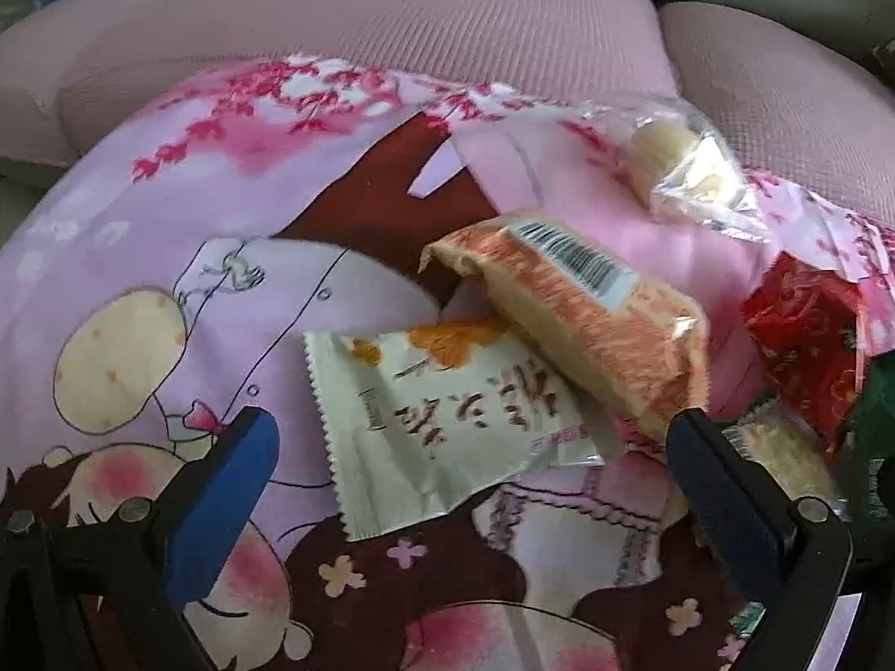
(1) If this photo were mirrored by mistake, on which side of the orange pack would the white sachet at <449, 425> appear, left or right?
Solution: right
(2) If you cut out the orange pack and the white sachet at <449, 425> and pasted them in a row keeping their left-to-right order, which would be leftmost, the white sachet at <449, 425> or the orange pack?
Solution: the white sachet
